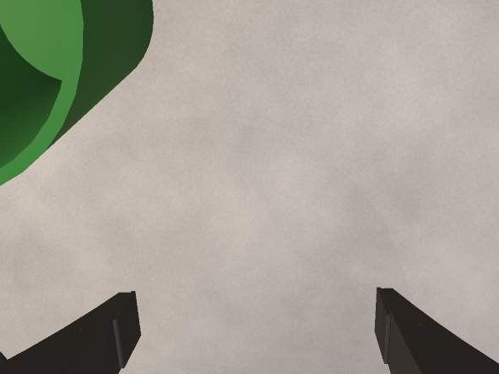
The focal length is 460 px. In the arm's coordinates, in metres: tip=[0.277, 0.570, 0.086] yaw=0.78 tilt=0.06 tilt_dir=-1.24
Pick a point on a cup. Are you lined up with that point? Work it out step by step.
Cup: pixel (24, 75)
Where the gripper would land: (271, 216)
Error right in the picture ~ -0.084 m
Error up in the picture ~ 0.060 m
Picture right, in the arm's axes = (cos(yaw), sin(yaw)) = (cos(0.78), sin(0.78)) = (0.711, 0.703)
Picture up, in the arm's axes = (-sin(yaw), cos(yaw)) = (-0.703, 0.711)
Move = error right * picture right + error up * picture up = -0.084 * (0.711, 0.703) + 0.060 * (-0.703, 0.711) = (-0.102, -0.016) m
Target = tip + move = (0.277, 0.570) + (-0.102, -0.016) = (0.175, 0.554) m
Distance to move = sqrt((-0.102)**2 + (-0.016)**2) = 0.103 m
Lined up (within 0.02 m)? 0.103 >= 0.02, so no
